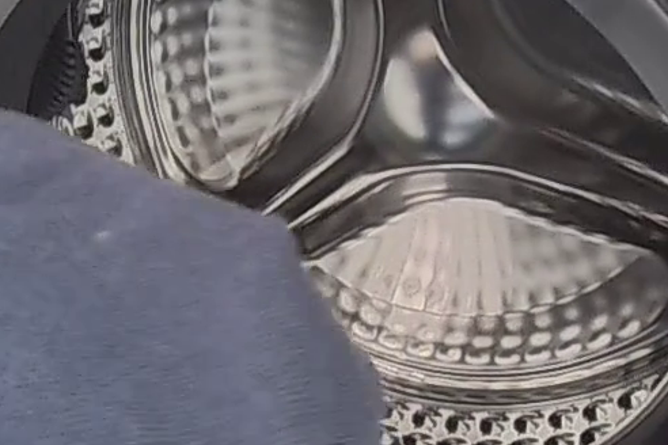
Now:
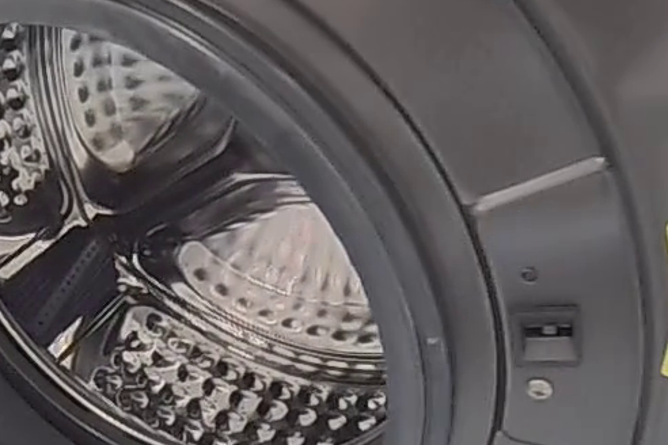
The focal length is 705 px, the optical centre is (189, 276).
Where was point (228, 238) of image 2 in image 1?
[339, 260]
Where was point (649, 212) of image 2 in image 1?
out of view
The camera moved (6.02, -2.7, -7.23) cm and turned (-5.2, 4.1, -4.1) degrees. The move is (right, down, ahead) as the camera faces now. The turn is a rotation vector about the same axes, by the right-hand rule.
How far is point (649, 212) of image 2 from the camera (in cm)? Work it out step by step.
Match in image 1: out of view, so can't triangulate
Estimated depth ≈ 16.6 cm
